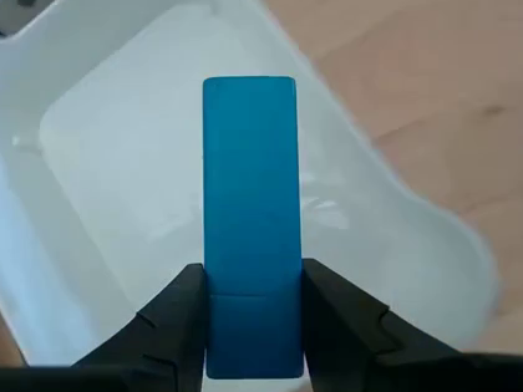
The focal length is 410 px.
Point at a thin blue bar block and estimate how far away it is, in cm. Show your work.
Location: (253, 219)
Opposite edges: (250, 78), (255, 378)
Apparent size = sqrt((255 - 250)^2 + (378 - 78)^2) = 300 px
Real size: about 7.4 cm
Distance from the camera = focal length * real size / apparent size = 410 * 7.4 / 300 = 10.1 cm
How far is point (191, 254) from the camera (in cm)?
20.7
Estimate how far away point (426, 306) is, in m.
0.18
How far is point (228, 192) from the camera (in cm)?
10.0
